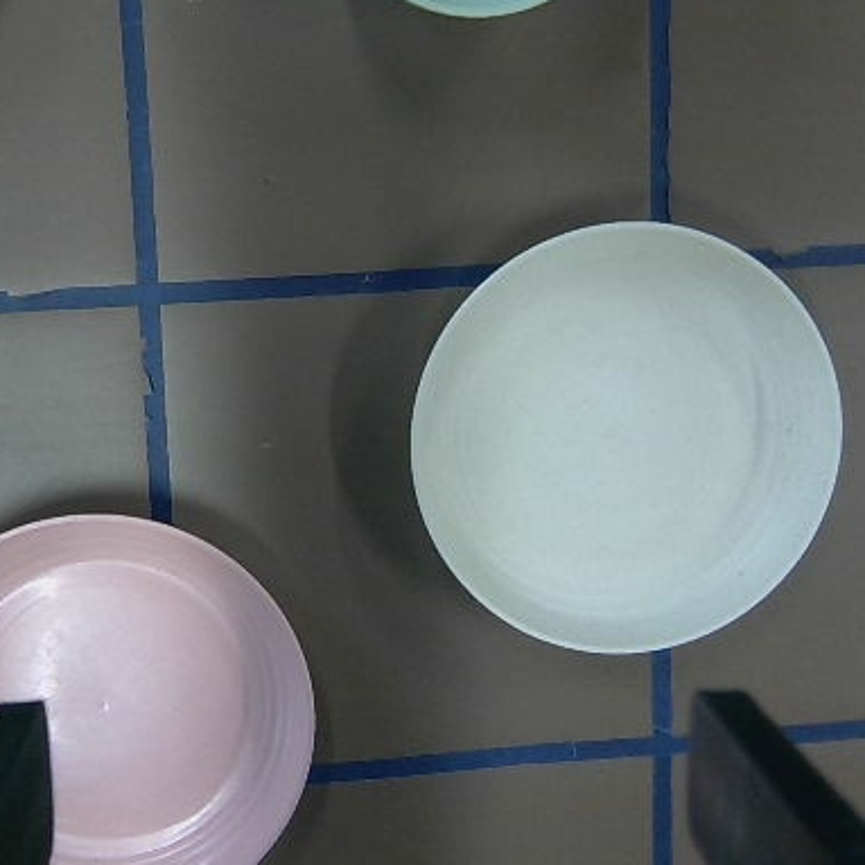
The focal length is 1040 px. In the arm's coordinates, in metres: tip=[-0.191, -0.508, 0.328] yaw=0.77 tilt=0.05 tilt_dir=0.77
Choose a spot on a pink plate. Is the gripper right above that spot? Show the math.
Pink plate: at (156, 651)
Going straight down, the gripper lands at: (274, 389)
Error right in the picture: about -0.059 m
Error up in the picture: about -0.128 m
Picture right, in the arm's axes = (cos(yaw), sin(yaw)) = (cos(0.77), sin(0.77)) = (0.718, 0.696)
Picture up, in the arm's axes = (-sin(yaw), cos(yaw)) = (-0.696, 0.718)
Move = error right * picture right + error up * picture up = -0.059 * (0.718, 0.696) + (-0.128) * (-0.696, 0.718) = (0.047, -0.133) m
Goal = tip + move = (-0.191, -0.508) + (0.047, -0.133) = (-0.144, -0.641) m
Distance to move = sqrt(0.047^2 + (-0.133)^2) = 0.141 m
Lined up (within 0.02 m)? 0.141 >= 0.02, so no
